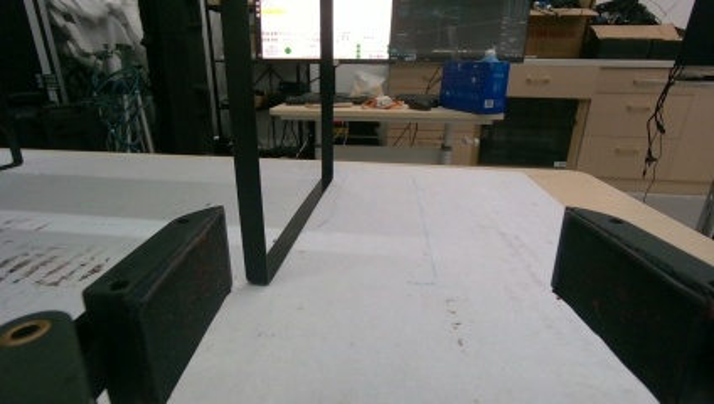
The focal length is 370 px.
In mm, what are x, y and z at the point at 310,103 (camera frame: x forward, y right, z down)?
(1412, -177, -377)

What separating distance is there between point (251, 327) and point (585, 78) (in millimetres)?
2615

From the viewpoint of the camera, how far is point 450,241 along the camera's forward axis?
0.955ft

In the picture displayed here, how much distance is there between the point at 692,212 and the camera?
2.180 metres

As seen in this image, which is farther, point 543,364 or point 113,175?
point 113,175

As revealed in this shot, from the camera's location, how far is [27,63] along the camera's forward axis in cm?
164.3

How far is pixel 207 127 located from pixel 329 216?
2.303m

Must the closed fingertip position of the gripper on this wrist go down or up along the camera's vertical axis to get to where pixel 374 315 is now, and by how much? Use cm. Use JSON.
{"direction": "down", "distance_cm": 5.9}

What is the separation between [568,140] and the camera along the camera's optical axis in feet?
7.814

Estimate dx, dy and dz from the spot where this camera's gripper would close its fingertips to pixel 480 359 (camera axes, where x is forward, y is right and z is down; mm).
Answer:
(66, 52, 71)

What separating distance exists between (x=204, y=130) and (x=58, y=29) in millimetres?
954

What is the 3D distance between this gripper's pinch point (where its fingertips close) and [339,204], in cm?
24.9

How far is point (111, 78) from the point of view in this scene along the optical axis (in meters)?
2.008

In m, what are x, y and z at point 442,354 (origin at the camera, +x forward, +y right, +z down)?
(0.181, 0.042, 0.076)

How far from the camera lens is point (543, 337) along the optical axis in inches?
7.58

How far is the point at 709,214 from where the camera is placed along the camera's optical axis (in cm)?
105.0

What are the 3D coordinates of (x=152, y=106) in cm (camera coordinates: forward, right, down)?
(228.7, -128.3, -59.3)

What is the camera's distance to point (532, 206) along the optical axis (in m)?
0.360

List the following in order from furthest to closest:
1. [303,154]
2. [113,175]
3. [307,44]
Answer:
[303,154], [307,44], [113,175]

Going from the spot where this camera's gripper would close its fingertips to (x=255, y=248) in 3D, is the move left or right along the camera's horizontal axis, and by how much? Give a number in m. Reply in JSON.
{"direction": "left", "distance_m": 0.073}

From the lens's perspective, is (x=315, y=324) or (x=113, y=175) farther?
(x=113, y=175)

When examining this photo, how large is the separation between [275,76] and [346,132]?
1.611 m

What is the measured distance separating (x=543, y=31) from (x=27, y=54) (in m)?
2.820

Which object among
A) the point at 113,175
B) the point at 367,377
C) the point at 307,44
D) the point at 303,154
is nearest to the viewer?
the point at 367,377

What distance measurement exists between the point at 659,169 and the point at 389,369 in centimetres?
291.2

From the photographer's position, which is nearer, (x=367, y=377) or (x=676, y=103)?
(x=367, y=377)

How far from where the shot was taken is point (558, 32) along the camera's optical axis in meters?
2.354
